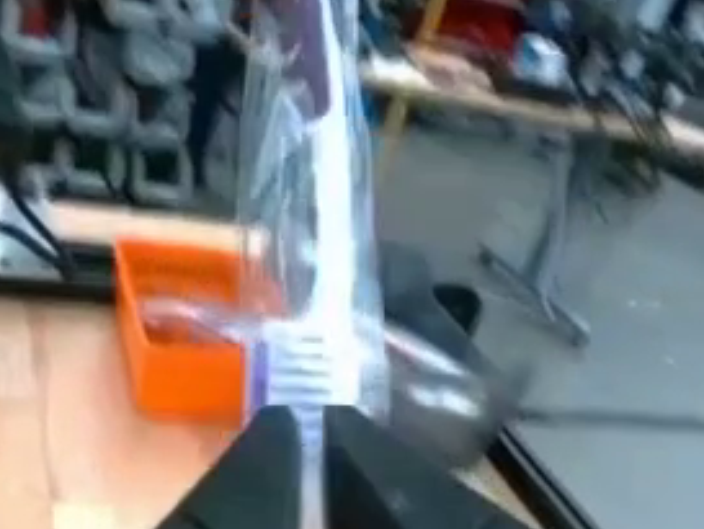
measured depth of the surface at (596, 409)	2.64 m.
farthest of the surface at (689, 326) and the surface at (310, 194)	The surface at (689, 326).
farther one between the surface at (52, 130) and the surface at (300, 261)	The surface at (52, 130).
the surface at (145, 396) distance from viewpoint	0.49 m.
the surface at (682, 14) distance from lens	5.11 m.
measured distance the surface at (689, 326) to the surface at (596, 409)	1.11 m.
